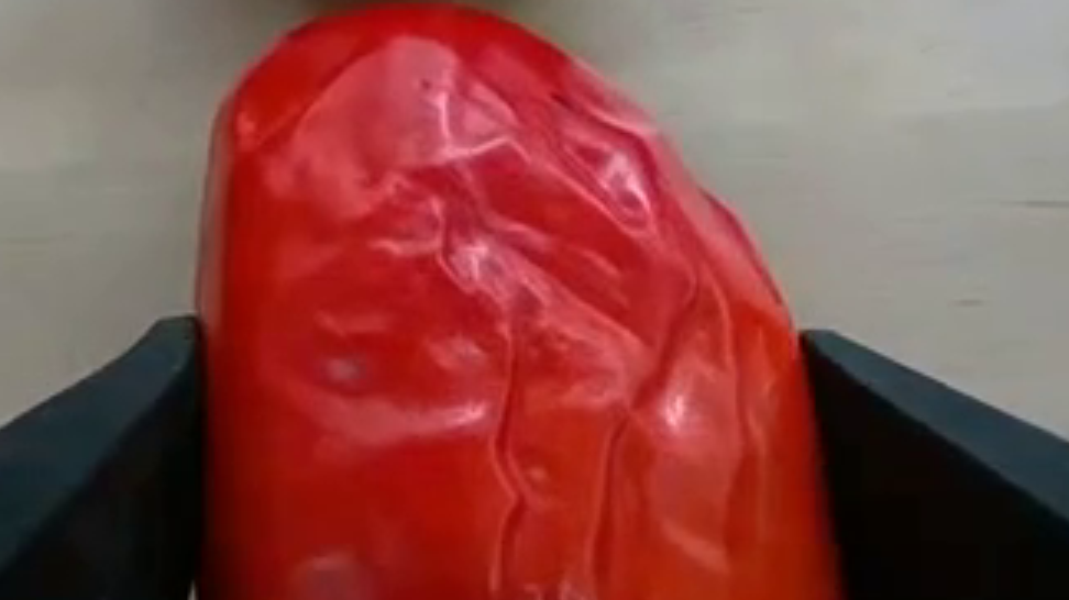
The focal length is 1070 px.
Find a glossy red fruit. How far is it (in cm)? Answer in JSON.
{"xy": [499, 417], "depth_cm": 8.2}
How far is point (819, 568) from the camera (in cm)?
8.5
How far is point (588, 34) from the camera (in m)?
0.162
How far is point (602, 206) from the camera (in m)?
0.094
